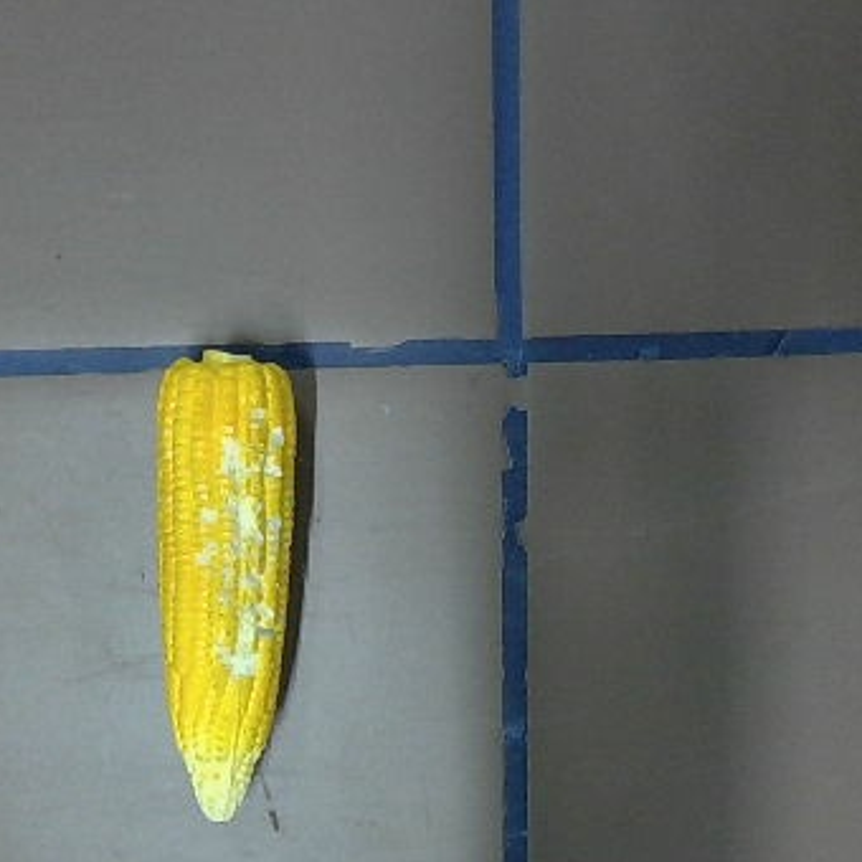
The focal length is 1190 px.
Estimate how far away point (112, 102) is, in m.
0.44
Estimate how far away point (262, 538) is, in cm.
43.3
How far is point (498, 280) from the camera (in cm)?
45.3
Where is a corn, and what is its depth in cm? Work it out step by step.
Location: (226, 609)
Endpoints: (228, 353), (228, 820)
Apparent span = 820 − 353 = 467 px
Actual span ≈ 18.5 cm
Depth = focal length × actual span / apparent span = 1190 × 18.5 / 467 = 47.1 cm
